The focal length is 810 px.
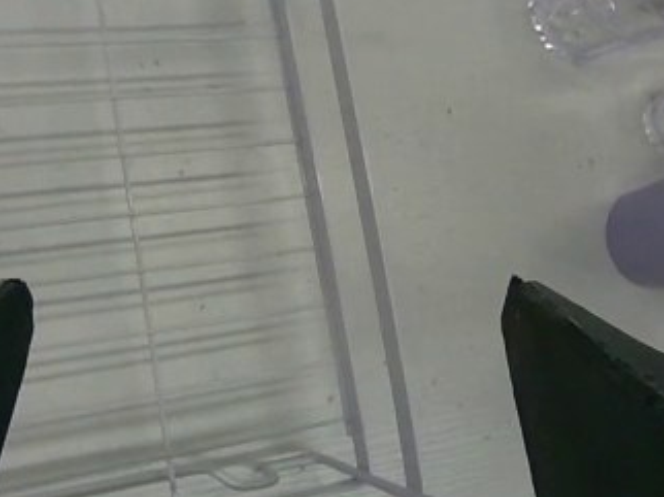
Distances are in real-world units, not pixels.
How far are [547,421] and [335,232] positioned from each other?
0.32m

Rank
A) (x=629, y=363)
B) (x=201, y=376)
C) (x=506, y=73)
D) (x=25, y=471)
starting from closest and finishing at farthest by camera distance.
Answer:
1. (x=629, y=363)
2. (x=25, y=471)
3. (x=201, y=376)
4. (x=506, y=73)

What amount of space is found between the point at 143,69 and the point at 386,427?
0.23 meters

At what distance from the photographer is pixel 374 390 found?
0.43 metres

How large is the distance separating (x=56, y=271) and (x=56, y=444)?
0.08 metres

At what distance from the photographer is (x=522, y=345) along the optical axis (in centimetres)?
13.6

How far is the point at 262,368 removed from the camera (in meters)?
0.41

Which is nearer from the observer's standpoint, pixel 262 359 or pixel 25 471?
pixel 25 471

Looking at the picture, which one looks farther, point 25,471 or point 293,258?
point 293,258

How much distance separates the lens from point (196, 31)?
42.2 centimetres

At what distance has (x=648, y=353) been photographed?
10.9 cm

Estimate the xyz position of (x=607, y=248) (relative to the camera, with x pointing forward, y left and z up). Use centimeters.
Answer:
(50.2, -17.0, 0.0)

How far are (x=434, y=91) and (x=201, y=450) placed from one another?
0.24 m

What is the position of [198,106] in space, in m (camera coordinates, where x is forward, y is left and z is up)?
(0.417, 0.070, 0.075)

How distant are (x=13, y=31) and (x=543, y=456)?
35.1 cm

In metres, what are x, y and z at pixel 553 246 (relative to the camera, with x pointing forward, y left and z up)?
(0.487, -0.133, 0.002)

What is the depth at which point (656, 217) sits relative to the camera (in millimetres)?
461

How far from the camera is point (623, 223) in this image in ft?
1.60

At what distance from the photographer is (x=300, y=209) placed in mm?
432

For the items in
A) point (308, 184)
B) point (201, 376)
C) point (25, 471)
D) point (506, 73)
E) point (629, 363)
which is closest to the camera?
point (629, 363)

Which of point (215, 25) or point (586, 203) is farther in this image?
point (586, 203)

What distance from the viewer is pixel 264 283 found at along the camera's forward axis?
0.42m

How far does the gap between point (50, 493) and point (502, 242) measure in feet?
0.91
